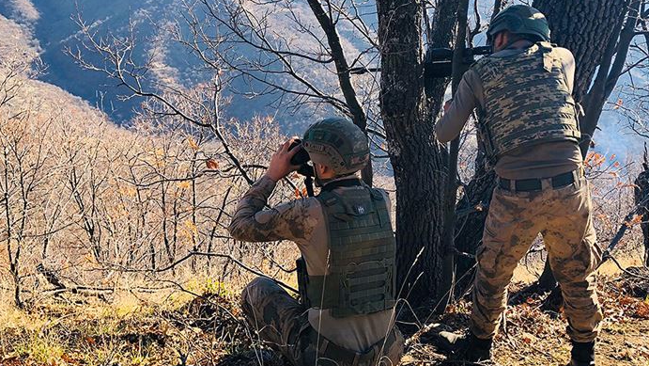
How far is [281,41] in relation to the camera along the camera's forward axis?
20.9ft

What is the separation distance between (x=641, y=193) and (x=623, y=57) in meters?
4.30

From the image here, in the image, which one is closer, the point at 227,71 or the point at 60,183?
the point at 227,71

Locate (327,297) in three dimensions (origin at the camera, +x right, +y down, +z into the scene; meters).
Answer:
(0.01, 0.51, 2.41)

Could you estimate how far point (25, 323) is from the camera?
3760 millimetres

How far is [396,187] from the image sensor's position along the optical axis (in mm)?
3706

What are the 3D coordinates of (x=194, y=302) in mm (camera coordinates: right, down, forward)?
(-894, 824, 3758)

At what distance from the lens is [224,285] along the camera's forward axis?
4.16 meters

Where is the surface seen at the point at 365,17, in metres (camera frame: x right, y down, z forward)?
(0.35, -1.39, 4.47)

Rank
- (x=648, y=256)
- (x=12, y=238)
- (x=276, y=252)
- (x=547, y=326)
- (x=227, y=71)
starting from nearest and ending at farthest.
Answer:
(x=547, y=326), (x=227, y=71), (x=648, y=256), (x=12, y=238), (x=276, y=252)

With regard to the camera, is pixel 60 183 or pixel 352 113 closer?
pixel 352 113

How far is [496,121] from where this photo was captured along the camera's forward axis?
2733 millimetres

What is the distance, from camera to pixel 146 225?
16.6 metres

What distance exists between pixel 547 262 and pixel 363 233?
2299mm

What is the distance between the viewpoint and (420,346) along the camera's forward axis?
3.17 meters

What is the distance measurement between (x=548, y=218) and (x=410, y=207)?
3.80 feet

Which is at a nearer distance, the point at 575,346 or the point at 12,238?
the point at 575,346

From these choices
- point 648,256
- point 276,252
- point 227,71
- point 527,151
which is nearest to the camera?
point 527,151

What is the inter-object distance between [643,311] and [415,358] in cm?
195

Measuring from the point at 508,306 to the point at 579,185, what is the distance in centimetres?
145

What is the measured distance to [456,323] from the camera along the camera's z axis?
357 cm

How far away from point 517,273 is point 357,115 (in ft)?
10.8

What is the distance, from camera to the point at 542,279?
4201mm
